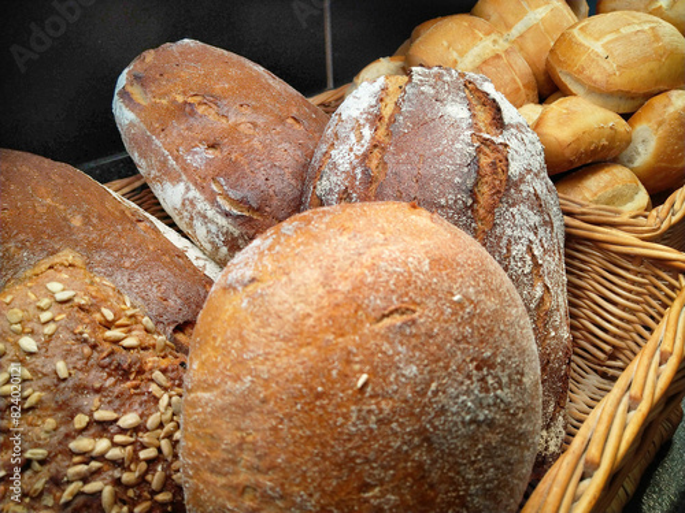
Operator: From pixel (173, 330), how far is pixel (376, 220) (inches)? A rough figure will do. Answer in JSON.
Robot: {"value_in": 6}
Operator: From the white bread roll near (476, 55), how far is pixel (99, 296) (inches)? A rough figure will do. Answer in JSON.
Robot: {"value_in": 14}
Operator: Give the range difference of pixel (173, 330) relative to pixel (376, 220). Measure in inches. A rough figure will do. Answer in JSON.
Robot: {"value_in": 3}
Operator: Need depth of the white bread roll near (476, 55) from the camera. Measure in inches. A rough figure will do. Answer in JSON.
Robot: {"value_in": 26}
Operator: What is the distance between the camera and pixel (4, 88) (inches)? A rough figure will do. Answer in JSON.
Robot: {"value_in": 22}
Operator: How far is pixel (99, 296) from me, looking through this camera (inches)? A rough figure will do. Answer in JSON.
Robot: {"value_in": 18}
